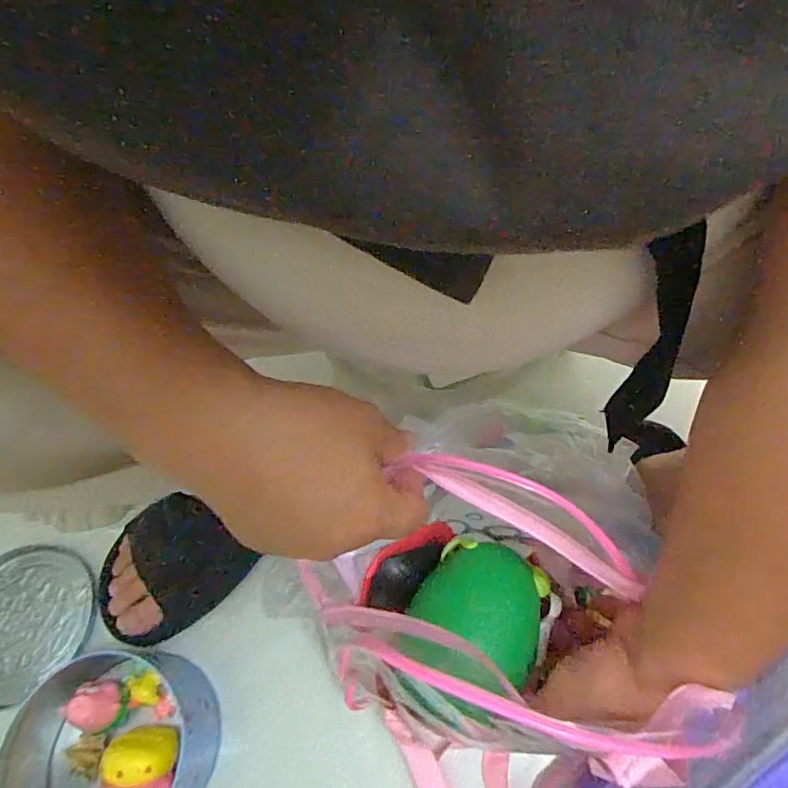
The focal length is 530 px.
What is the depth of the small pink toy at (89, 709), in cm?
41.8
